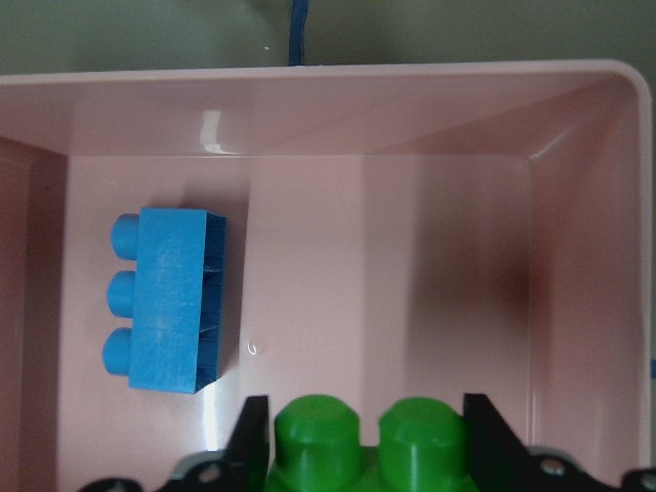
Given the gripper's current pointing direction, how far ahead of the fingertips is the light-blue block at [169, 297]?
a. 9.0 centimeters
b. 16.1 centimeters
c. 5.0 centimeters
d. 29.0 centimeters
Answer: a
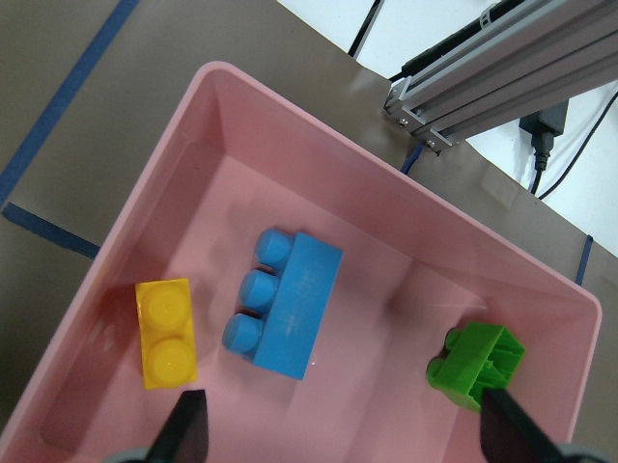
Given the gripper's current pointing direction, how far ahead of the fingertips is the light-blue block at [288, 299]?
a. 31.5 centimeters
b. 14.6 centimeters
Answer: b
